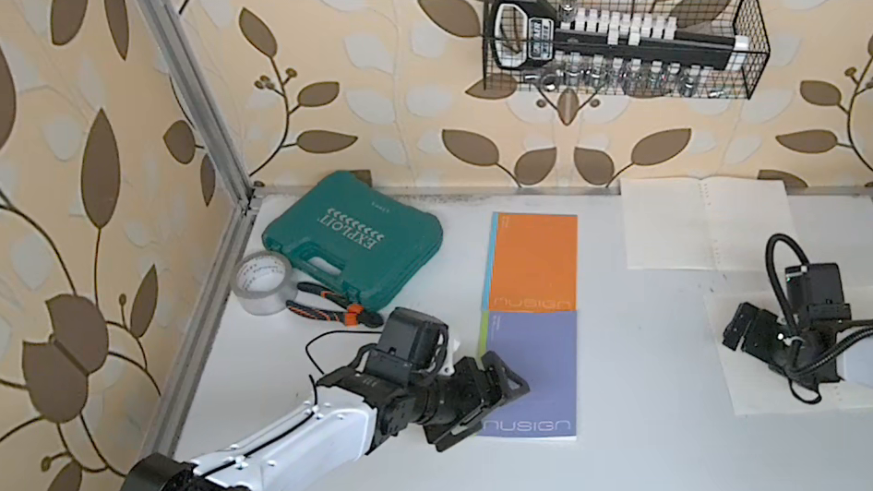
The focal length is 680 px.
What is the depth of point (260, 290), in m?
1.09
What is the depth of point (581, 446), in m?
0.93
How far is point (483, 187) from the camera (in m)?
1.26
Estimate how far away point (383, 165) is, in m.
1.23
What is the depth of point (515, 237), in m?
1.17
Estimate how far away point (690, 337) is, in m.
1.03
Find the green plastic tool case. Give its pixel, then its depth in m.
(341, 234), 1.106 m
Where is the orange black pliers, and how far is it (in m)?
(350, 315), 1.051 m
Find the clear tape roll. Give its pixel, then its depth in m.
(265, 281), 1.103 m
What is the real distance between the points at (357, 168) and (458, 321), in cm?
37.4
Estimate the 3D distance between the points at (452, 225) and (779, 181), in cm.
59.7
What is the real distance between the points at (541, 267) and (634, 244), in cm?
16.8
